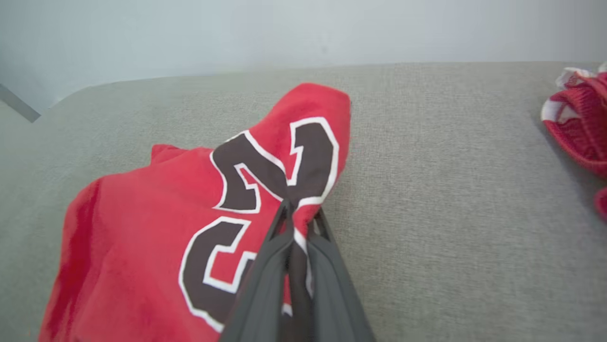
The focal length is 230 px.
Q: Tell which is farther away: point [45, 187] or point [436, 50].
Options: point [45, 187] | point [436, 50]
A: point [436, 50]
Q: Measure the straight-line distance from point [430, 70] to point [146, 150].
Options: 4.4 cm | 8.7 cm | 34.1 cm | 17.2 cm
A: 34.1 cm
Q: What is the depth separation between point [426, 118] and point [430, 70], the farther of the two?
Options: 22.0 cm | 6.1 cm | 11.6 cm
A: 6.1 cm
Q: Say which is more distant from the camera: point [491, 65] or point [516, 40].
Options: point [491, 65] | point [516, 40]
A: point [516, 40]
